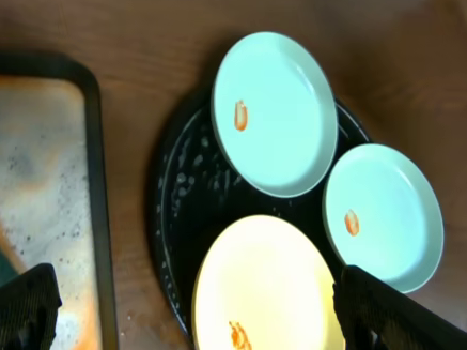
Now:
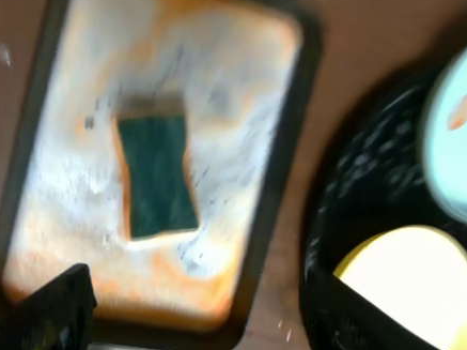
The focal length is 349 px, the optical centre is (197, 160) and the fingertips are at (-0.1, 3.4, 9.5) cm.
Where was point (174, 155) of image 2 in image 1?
out of view
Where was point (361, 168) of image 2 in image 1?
[184, 185]
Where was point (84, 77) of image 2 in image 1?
out of view
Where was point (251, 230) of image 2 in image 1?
[96, 279]
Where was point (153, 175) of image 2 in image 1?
out of view
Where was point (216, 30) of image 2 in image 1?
out of view
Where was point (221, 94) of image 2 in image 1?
[21, 159]
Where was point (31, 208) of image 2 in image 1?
out of view
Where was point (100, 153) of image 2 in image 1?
out of view
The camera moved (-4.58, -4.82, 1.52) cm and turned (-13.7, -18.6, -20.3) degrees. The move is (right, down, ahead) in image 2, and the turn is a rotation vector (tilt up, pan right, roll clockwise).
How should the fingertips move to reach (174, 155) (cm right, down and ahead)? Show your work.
Same point in image 1: out of view, so can't triangulate
Depth ≈ 24.5 cm
Right of the camera = (x - centre x) · depth / focal length = (174 - 197) · 24.5 / 349 = -1.6 cm
Down from the camera = (y - centre y) · depth / focal length = (155 - 160) · 24.5 / 349 = -0.4 cm
Offset = (right, down, depth) - fingertips = (-1.6, -0.4, 24.5) - (-0.1, 3.4, 9.5) = (-1.5, -3.8, 15.0) cm
If I closed now, would that point be between the fingertips? no
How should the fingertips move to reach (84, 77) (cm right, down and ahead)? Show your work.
Same point in image 1: out of view, so can't triangulate
Depth ≈ 24.6 cm
Right of the camera = (x - centre x) · depth / focal length = (84 - 197) · 24.6 / 349 = -8.0 cm
Down from the camera = (y - centre y) · depth / focal length = (77 - 160) · 24.6 / 349 = -5.9 cm
Offset = (right, down, depth) - fingertips = (-8.0, -5.9, 24.6) - (-0.1, 3.4, 9.5) = (-7.9, -9.3, 15.1) cm
If I closed now, would that point be between the fingertips? no
